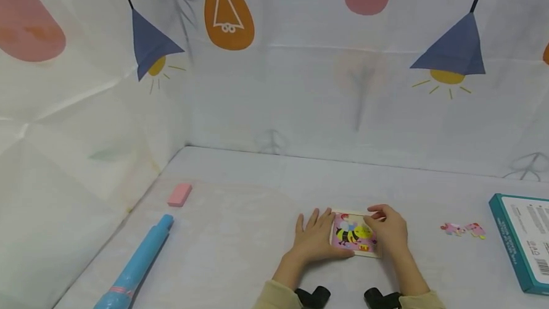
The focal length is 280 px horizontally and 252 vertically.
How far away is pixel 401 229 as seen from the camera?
0.47 metres

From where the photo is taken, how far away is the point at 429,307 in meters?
0.36

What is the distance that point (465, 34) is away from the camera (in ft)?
1.50

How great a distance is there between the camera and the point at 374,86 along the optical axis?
1.843 ft

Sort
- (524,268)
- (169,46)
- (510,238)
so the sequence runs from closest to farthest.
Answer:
1. (524,268)
2. (510,238)
3. (169,46)

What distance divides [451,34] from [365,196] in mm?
390

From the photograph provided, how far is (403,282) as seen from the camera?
1.338 ft

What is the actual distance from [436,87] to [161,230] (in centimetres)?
62.7

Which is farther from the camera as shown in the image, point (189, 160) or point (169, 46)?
point (189, 160)

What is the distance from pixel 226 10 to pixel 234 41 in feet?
0.18

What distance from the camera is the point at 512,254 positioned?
1.505ft

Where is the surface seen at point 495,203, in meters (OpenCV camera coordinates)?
(0.482, 0.118, 0.547)

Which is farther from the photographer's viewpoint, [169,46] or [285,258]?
[169,46]

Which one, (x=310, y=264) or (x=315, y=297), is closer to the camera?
(x=315, y=297)

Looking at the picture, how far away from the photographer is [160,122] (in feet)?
2.25

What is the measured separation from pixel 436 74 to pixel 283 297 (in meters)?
0.52

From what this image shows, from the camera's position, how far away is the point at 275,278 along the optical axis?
45.2cm

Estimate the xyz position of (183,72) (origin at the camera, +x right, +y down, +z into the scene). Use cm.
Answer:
(-19.9, -20.3, 69.1)

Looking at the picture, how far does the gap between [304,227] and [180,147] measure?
43.3 centimetres

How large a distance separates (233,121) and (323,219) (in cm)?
34.1

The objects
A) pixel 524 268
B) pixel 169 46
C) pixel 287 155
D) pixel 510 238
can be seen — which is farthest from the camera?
pixel 287 155

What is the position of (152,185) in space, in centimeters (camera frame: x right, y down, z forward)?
(-28.1, 8.5, 71.2)

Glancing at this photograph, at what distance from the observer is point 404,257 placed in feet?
1.41
